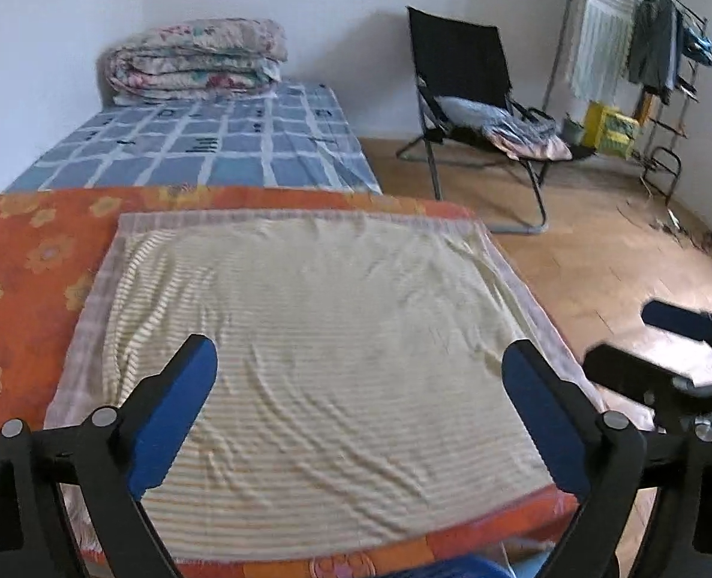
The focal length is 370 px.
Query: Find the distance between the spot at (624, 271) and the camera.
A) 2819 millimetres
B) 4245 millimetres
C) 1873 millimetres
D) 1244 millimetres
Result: D
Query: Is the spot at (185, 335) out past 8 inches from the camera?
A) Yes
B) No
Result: A
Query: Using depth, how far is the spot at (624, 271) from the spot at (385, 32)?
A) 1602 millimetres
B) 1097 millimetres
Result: A
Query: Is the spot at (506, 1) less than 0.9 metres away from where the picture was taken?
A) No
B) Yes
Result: A
